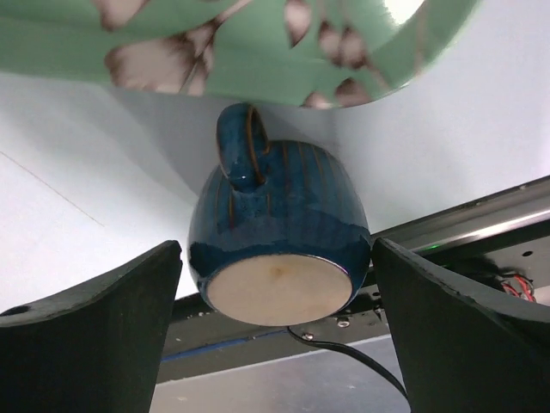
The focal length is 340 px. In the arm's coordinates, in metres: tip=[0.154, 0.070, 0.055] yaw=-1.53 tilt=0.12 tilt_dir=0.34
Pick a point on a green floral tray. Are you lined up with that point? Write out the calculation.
Green floral tray: at (314, 53)
Going straight down, the gripper lands at: (276, 246)
Offset right in the image ≈ 0.015 m
Offset up in the image ≈ 0.068 m
Image right, in the arm's axes = (cos(yaw), sin(yaw)) = (cos(-1.53), sin(-1.53)) = (0.041, -0.999)
Image up, in the arm's axes = (-sin(yaw), cos(yaw)) = (0.999, 0.041)
Move = offset right * image right + offset up * image up = 0.015 * (0.041, -0.999) + 0.068 * (0.999, 0.041) = (0.069, -0.012) m
Goal = tip + move = (0.154, 0.070) + (0.069, -0.012) = (0.223, 0.058) m
Distance to move = sqrt(0.069^2 + (-0.012)^2) = 0.070 m
Lined up (within 0.02 m)? 0.070 >= 0.02, so no
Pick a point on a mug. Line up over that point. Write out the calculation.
Mug: at (279, 255)
Going straight down, the gripper lands at: (276, 246)
Offset right in the image ≈ 0.003 m
Offset up in the image ≈ 0.021 m (measured in the arm's xy plane; from this camera angle, the point appears below the landing spot)
Image right, in the arm's axes = (cos(yaw), sin(yaw)) = (cos(-1.53), sin(-1.53)) = (0.041, -0.999)
Image up, in the arm's axes = (-sin(yaw), cos(yaw)) = (0.999, 0.041)
Move = offset right * image right + offset up * image up = 0.003 * (0.041, -0.999) + 0.021 * (0.999, 0.041) = (0.021, -0.002) m
Goal = tip + move = (0.154, 0.070) + (0.021, -0.002) = (0.175, 0.068) m
Distance to move = sqrt(0.021^2 + (-0.002)^2) = 0.021 m
Lined up before the move (within 0.02 m)? 0.021 >= 0.02, so no
